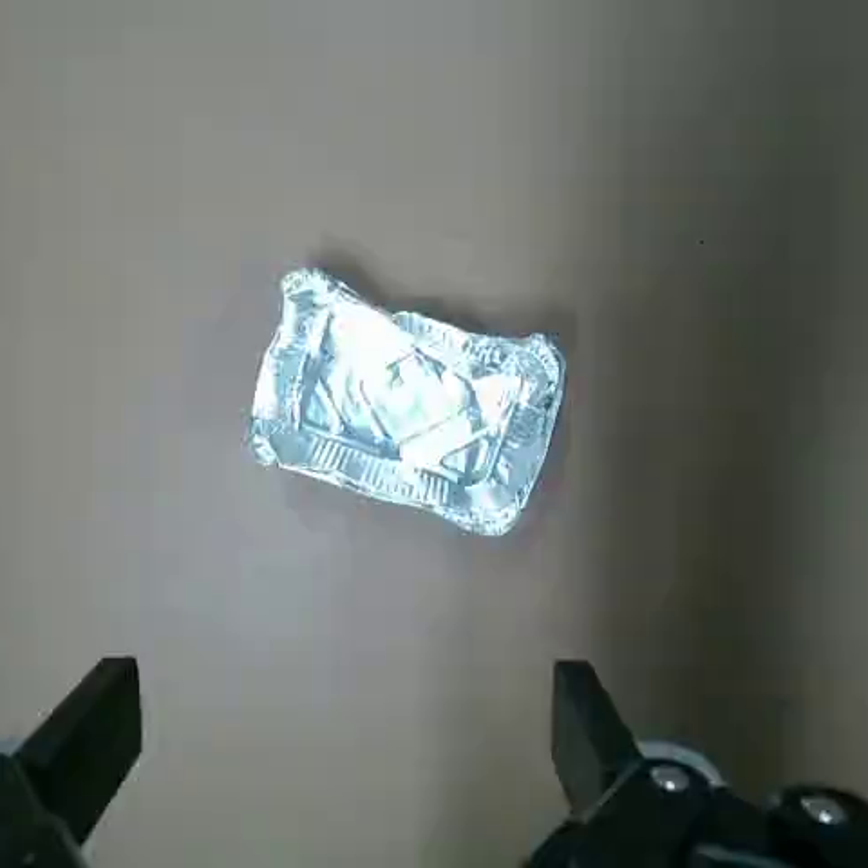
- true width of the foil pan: 14.7cm
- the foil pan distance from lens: 56.3cm
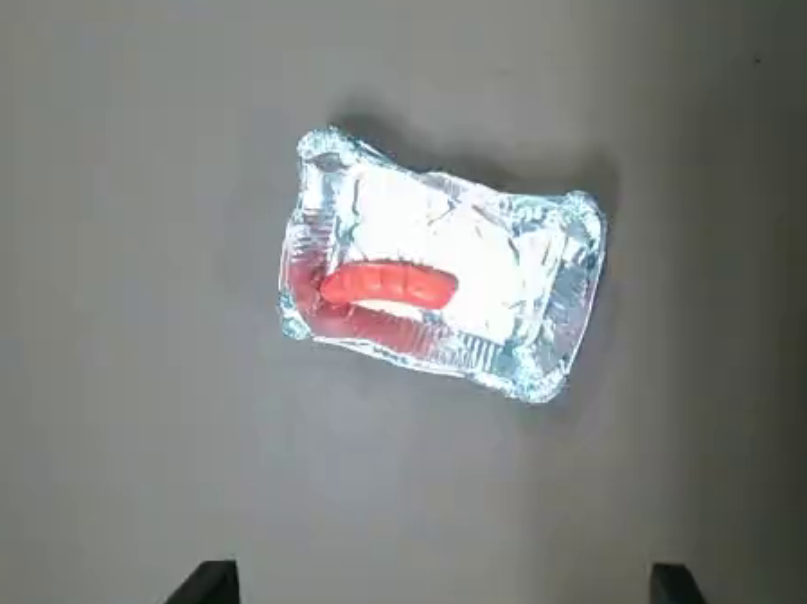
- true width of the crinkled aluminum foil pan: 14.4cm
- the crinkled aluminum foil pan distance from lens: 51.9cm
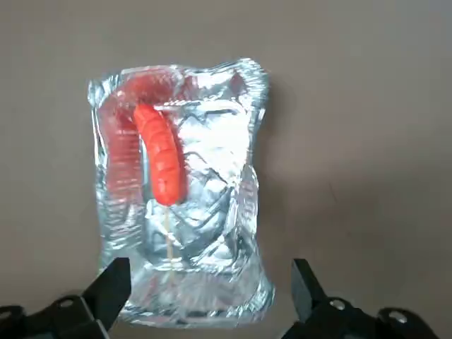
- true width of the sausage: 3.2cm
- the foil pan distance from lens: 26.6cm
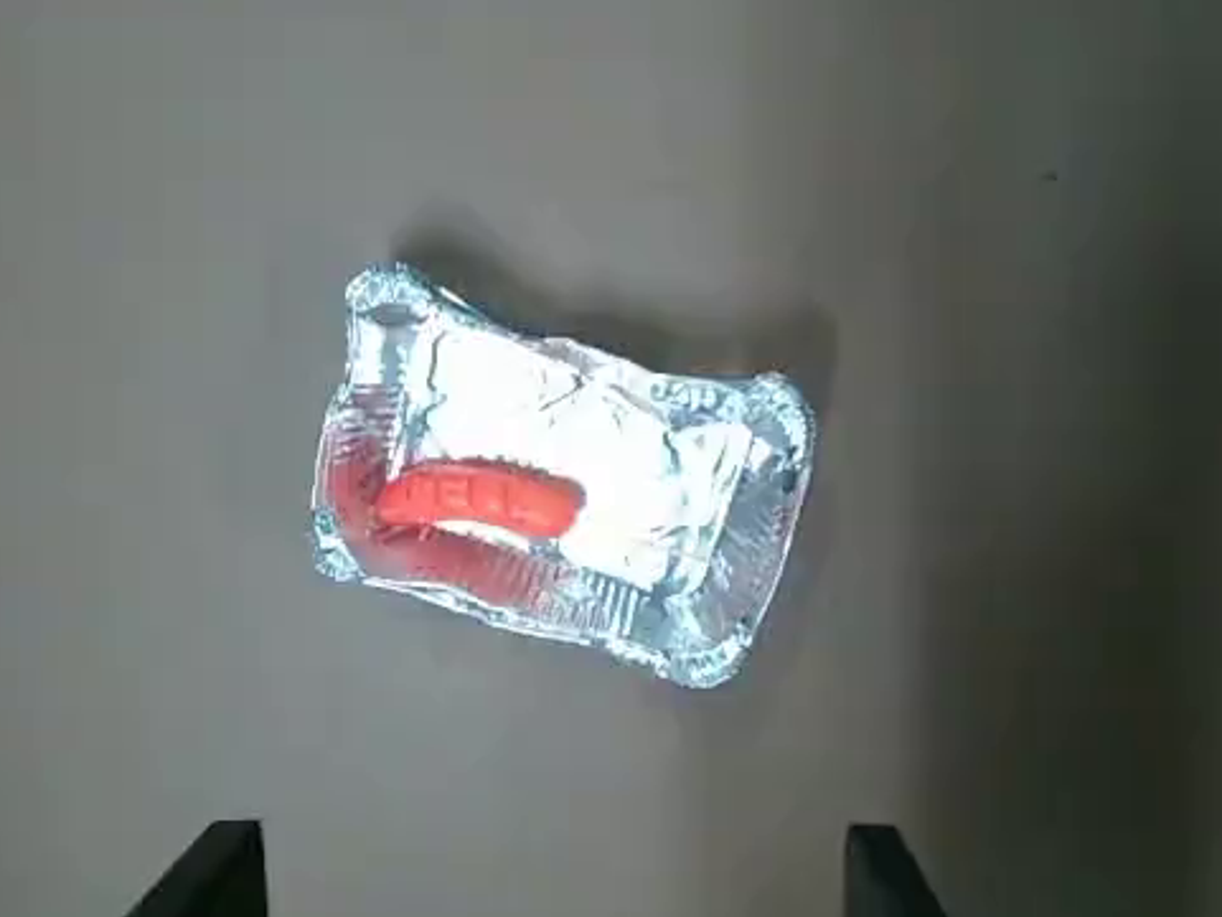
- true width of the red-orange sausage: 3.2cm
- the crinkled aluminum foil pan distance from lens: 47.1cm
